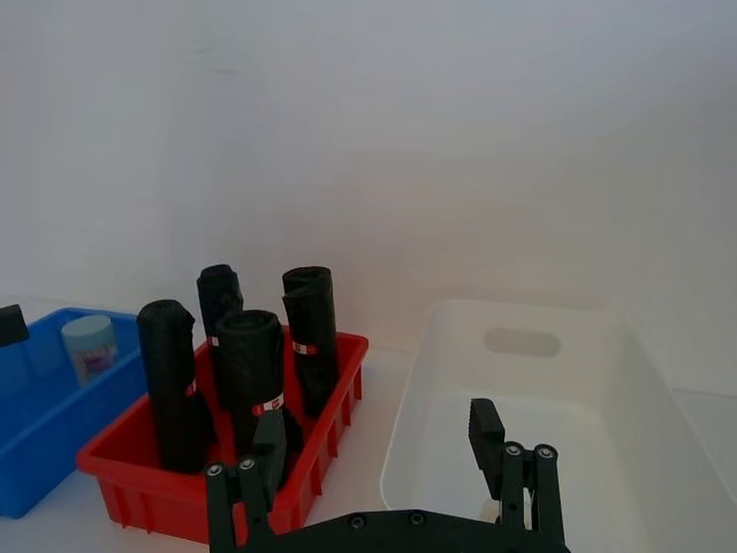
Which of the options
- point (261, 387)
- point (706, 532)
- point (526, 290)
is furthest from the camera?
point (526, 290)

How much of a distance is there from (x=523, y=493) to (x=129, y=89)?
640mm

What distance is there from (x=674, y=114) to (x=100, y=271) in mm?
772

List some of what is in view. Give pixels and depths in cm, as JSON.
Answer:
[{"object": "cotton swabs", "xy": [91, 347], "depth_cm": 49.6}, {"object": "blue box", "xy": [46, 427], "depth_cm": 38.0}]

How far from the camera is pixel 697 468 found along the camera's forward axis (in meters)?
0.285

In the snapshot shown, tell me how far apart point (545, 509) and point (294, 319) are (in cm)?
33.0

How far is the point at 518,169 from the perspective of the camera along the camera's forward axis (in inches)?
19.14

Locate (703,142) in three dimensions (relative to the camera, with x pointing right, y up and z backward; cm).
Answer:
(32.0, 12.9, -42.8)

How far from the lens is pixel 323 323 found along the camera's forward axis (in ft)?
1.438

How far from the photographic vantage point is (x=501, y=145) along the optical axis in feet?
1.581

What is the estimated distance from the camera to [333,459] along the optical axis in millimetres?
434

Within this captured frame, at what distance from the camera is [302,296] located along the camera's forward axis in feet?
1.370

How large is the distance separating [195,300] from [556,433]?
1.688ft

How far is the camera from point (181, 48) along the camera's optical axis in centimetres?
53.9

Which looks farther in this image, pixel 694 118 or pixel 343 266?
pixel 343 266

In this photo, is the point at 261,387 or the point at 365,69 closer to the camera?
the point at 261,387

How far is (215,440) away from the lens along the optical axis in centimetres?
44.3

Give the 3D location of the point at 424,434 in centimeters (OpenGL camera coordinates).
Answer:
(5.6, -15.4, -44.2)
